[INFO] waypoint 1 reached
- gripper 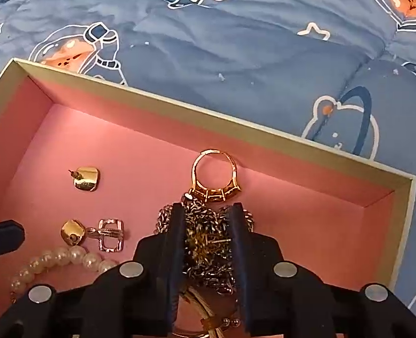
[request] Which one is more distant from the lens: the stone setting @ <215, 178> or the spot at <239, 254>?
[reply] The stone setting @ <215, 178>.
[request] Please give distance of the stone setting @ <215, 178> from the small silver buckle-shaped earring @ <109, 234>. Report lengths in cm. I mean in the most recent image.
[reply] About 6.0 cm.
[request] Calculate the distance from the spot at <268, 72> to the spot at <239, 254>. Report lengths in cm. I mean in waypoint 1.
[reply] About 10.8 cm.
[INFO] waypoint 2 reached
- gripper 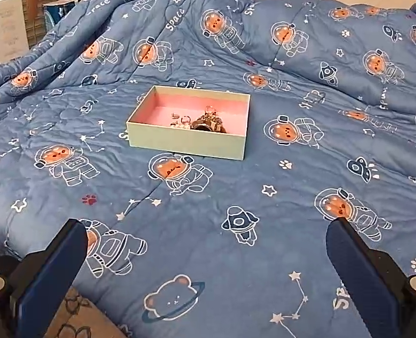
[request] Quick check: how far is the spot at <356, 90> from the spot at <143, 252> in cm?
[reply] About 61.1 cm.
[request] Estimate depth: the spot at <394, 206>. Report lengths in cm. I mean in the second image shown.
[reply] About 39.8 cm.
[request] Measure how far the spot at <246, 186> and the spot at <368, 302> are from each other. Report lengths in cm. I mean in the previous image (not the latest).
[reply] About 8.6 cm.
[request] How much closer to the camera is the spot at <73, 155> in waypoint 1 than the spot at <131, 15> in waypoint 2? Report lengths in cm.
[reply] 51.2 cm.
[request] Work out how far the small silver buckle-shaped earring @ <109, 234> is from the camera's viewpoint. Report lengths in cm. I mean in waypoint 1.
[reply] About 14.3 cm.
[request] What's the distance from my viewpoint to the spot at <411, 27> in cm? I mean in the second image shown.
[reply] About 67.0 cm.
